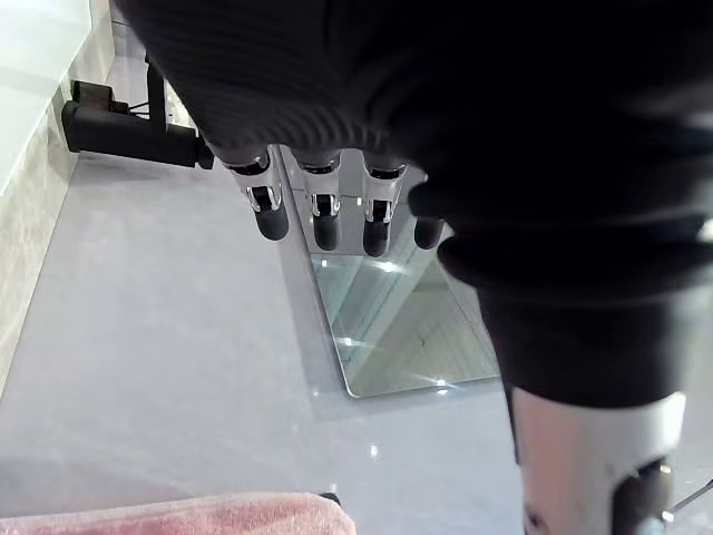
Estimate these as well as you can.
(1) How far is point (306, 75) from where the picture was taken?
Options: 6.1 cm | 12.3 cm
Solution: 6.1 cm
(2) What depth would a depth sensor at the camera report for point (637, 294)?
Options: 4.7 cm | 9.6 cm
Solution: 4.7 cm
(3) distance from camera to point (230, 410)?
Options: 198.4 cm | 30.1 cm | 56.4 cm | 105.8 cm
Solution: 30.1 cm
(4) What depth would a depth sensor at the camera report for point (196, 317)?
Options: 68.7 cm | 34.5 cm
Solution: 34.5 cm
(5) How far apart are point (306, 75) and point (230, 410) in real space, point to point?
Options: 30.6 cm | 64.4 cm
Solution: 30.6 cm
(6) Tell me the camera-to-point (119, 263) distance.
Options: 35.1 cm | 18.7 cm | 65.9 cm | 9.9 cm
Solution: 35.1 cm
